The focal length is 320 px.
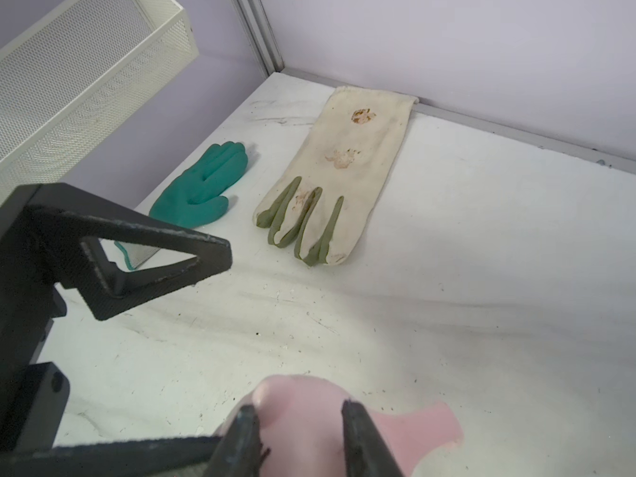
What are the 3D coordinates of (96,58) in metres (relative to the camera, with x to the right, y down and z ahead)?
(-0.291, -0.221, 0.401)

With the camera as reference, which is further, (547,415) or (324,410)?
(547,415)

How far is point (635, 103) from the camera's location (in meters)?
0.293

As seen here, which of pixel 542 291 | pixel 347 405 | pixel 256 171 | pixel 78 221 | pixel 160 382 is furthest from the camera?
pixel 256 171

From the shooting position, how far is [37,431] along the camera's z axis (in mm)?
109

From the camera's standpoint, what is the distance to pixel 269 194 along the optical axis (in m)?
0.410

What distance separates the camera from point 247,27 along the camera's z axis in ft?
1.832

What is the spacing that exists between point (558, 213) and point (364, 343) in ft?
0.676

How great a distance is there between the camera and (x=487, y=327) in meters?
0.270

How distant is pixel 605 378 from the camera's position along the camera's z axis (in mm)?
234

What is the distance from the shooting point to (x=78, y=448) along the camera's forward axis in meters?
0.072

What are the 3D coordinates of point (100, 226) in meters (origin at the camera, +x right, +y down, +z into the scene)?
(-0.091, -0.004, 0.127)

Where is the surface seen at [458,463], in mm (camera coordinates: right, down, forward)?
(98, 149, 231)

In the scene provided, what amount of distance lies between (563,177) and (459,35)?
172mm

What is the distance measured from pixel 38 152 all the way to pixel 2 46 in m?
0.157

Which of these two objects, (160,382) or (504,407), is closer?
(504,407)

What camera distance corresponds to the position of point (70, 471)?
0.068 meters

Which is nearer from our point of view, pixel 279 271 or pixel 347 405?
pixel 347 405

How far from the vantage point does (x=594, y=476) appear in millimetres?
211

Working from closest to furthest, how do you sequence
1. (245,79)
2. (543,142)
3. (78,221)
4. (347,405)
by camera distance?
(347,405)
(78,221)
(543,142)
(245,79)

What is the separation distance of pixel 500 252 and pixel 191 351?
0.320 m

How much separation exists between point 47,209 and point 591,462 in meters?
0.330
